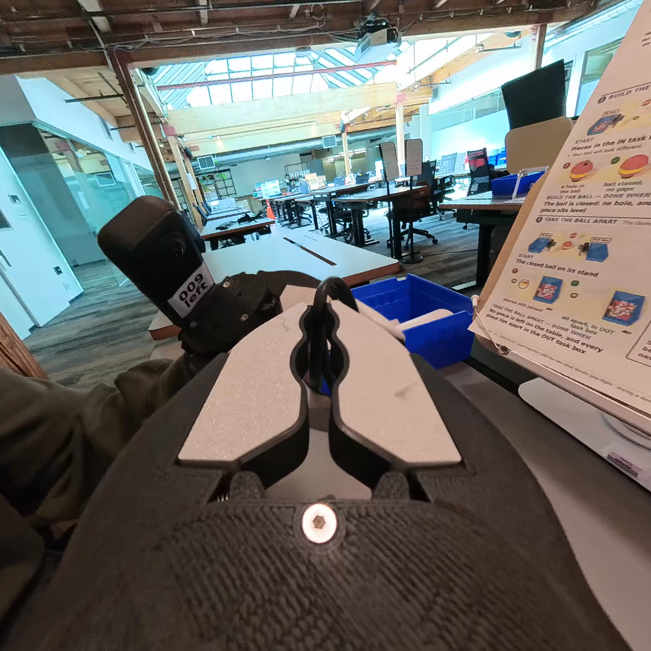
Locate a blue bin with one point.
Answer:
[419,310]

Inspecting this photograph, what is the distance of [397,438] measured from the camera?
69mm

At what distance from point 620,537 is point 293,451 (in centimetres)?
35.1

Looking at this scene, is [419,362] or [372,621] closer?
[372,621]

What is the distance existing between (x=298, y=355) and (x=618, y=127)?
16.10 inches

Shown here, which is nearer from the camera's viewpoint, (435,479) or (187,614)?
(187,614)

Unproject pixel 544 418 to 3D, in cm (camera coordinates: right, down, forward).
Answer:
(27.8, 11.7, 37.1)

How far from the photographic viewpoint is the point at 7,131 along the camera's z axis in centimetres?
378.0

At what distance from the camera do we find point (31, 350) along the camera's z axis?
2920 millimetres

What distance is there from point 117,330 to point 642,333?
3.763m

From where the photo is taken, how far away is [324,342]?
134mm

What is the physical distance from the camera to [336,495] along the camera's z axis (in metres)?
0.324

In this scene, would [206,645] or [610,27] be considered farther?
[610,27]

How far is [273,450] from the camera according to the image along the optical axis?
0.220ft

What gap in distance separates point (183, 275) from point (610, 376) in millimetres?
357

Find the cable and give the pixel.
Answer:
(319, 336)

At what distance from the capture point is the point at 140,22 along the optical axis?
369.5 centimetres

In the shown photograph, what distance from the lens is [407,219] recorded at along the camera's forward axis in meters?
3.561

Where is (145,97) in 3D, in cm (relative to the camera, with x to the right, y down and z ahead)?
(-313.1, -398.2, 488.9)
